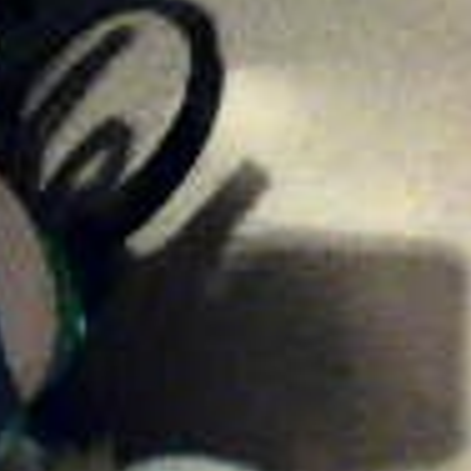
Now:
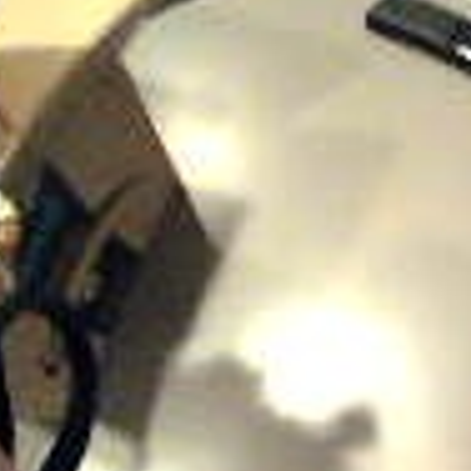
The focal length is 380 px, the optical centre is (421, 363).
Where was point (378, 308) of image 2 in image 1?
out of view
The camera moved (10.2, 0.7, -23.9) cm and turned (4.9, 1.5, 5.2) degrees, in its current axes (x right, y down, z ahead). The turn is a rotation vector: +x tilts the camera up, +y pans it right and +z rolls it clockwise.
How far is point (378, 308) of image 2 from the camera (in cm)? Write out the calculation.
Same point in image 1: out of view, so can't triangulate
Depth: about 31.8 cm
